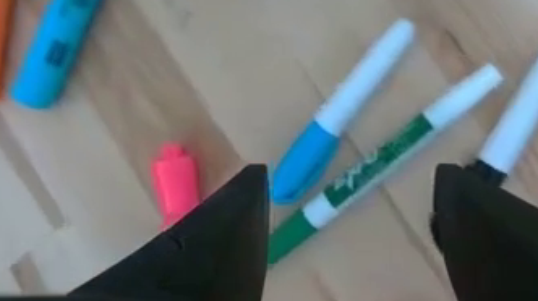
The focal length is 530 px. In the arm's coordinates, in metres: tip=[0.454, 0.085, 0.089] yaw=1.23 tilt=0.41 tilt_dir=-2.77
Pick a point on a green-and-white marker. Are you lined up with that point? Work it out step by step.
Green-and-white marker: pixel (389, 162)
Where the gripper would land: (396, 129)
Error right in the picture: about -0.002 m
Error up in the picture: about -0.012 m
Picture right, in the arm's axes = (cos(yaw), sin(yaw)) = (cos(1.23), sin(1.23)) = (0.334, 0.942)
Picture up, in the arm's axes = (-sin(yaw), cos(yaw)) = (-0.942, 0.334)
Move = error right * picture right + error up * picture up = -0.002 * (0.334, 0.942) + (-0.012) * (-0.942, 0.334) = (0.011, -0.006) m
Goal = tip + move = (0.454, 0.085) + (0.011, -0.006) = (0.465, 0.079) m
Distance to move = sqrt(0.011^2 + (-0.006)^2) = 0.013 m
Lined up (within 0.02 m)? 0.013 < 0.02, so yes
